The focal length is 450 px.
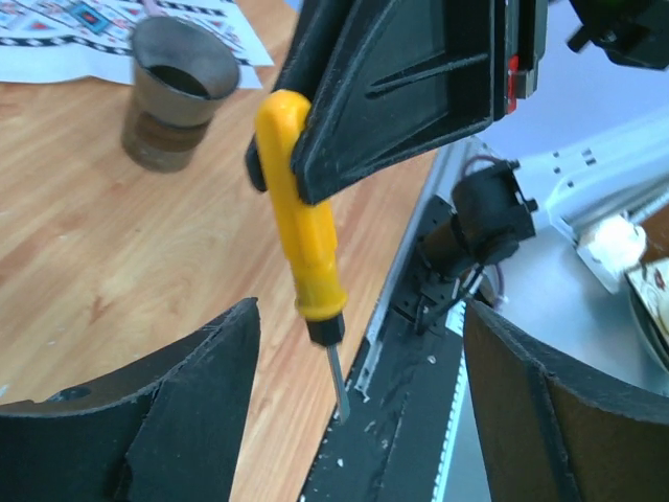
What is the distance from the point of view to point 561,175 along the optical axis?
0.408 metres

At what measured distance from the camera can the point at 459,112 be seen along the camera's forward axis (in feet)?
0.521

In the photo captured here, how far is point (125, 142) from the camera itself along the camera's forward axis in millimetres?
408

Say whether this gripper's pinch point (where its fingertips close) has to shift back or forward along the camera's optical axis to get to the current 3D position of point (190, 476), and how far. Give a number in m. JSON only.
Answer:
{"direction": "back", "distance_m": 0.059}

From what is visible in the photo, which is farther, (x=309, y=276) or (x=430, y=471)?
(x=430, y=471)

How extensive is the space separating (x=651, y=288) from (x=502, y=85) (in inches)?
29.17

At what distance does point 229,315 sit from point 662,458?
4.07 inches

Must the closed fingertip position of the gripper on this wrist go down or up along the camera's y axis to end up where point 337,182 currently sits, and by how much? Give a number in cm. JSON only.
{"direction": "up", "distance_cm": 3.9}

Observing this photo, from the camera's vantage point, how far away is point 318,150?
12.4 centimetres

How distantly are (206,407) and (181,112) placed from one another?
0.308m

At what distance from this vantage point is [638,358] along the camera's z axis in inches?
27.01

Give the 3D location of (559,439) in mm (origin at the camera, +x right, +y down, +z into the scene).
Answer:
(39, 32, 74)

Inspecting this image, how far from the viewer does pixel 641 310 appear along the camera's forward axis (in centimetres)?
68.3

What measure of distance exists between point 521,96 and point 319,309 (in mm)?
104

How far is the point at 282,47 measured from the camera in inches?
23.69

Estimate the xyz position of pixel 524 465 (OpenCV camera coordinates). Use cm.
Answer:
(3.9, 4.4, 9.0)

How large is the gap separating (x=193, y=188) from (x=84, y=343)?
168 millimetres

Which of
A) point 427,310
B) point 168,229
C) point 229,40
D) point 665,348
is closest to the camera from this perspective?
point 168,229

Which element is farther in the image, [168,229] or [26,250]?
[168,229]

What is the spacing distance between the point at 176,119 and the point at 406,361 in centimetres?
30.6

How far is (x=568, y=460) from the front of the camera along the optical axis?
7.1 cm

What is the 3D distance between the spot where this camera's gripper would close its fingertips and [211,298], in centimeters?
26.7

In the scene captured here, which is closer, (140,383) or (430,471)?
(140,383)

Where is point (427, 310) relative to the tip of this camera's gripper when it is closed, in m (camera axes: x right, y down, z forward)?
(0.094, 0.046, 0.344)

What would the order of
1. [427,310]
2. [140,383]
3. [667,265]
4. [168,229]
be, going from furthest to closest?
[667,265] > [427,310] > [168,229] > [140,383]

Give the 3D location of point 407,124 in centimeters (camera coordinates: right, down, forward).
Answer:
(2.4, -4.2, 14.8)

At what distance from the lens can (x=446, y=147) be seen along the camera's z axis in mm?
691
